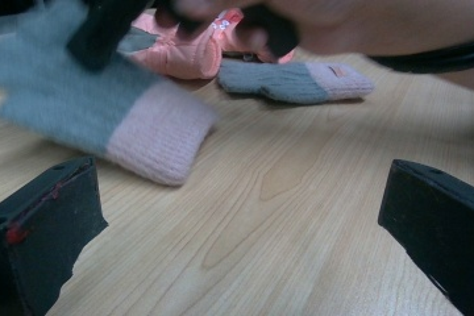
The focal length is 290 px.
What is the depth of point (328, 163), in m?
0.211
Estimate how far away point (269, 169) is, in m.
0.203
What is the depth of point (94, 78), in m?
0.188
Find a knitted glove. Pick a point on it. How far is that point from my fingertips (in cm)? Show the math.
Where the fingertips would meet: pixel (237, 177), depth ≈ 11.4 cm
Knitted glove: pixel (294, 82), depth ≈ 29.8 cm
Ahead = object depth - fingertip depth = 29.8 - 11.4 = 18.4 cm
Right of the fingertips ≈ 7.5 cm
Down from the fingertips ≈ -8.7 cm
Total distance = √(ahead² + right² + down²) = √(18.4² + 7.5² + (-8.7)²) = 21.7 cm
